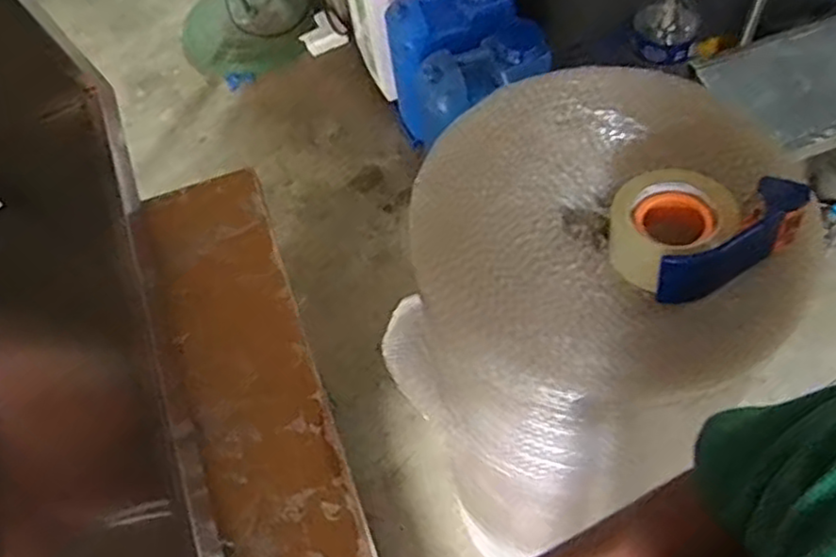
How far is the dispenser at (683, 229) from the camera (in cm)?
64.9
